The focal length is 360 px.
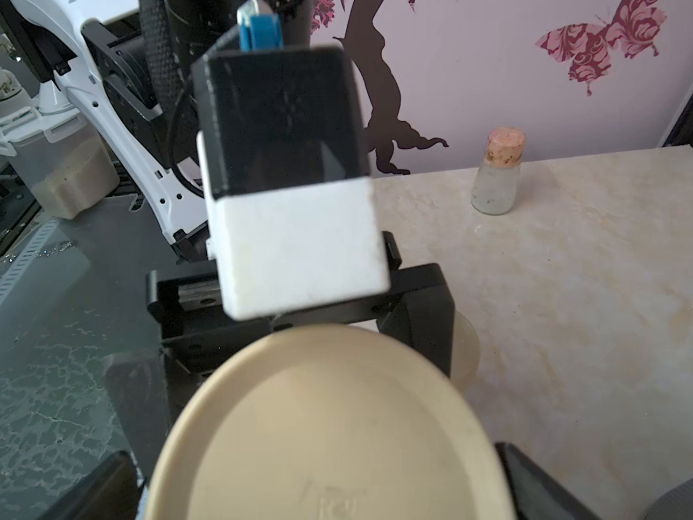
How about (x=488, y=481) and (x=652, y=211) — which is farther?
(x=652, y=211)

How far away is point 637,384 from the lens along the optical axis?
1.371 ft

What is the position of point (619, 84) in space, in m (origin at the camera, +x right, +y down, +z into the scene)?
(0.446, -0.269, 0.646)

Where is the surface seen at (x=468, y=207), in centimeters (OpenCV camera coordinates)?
(19.7, -8.0, 62.0)

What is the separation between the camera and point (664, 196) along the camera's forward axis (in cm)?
59.5

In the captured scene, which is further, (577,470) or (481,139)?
(481,139)

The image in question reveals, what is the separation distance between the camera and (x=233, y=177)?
69 millimetres

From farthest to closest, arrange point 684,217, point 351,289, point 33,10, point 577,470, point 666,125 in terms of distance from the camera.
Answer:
1. point 666,125
2. point 684,217
3. point 577,470
4. point 33,10
5. point 351,289

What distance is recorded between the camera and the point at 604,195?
60.9cm

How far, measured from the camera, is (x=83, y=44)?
9.16 inches

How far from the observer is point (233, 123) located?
0.231 ft

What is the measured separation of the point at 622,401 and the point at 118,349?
619 millimetres

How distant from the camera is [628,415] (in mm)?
398

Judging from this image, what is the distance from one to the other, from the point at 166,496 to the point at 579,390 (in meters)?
0.454

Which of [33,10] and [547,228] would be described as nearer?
[33,10]

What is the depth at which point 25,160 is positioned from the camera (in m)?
0.612

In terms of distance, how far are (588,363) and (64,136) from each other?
88.0cm

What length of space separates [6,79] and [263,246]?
133.9 centimetres

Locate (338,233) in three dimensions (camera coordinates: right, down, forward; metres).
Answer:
(-0.002, -0.005, 0.074)

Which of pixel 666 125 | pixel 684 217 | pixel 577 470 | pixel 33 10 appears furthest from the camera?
pixel 666 125

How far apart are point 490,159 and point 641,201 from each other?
24.5 centimetres

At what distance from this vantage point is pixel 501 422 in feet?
1.311

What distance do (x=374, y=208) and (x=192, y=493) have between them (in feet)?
0.235
